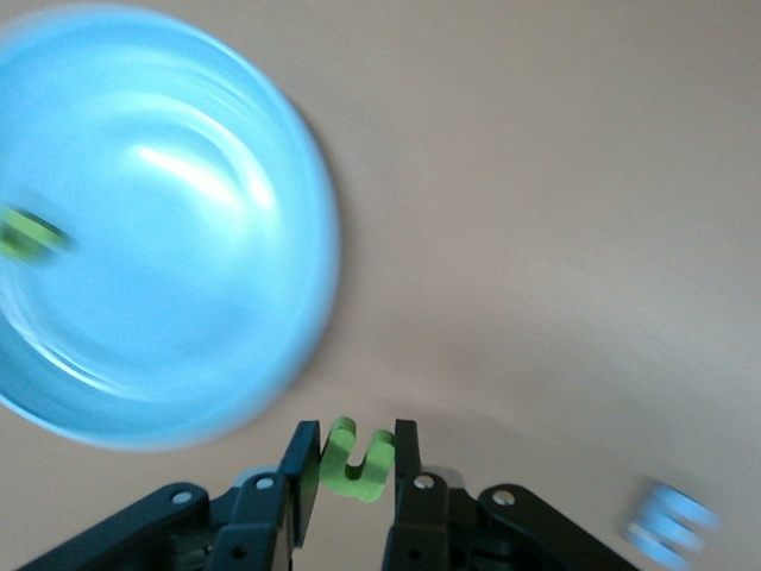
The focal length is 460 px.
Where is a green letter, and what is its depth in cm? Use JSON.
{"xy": [30, 232], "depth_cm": 22.7}
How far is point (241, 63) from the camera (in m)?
0.200
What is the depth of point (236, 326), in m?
0.231
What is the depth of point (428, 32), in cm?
22.2
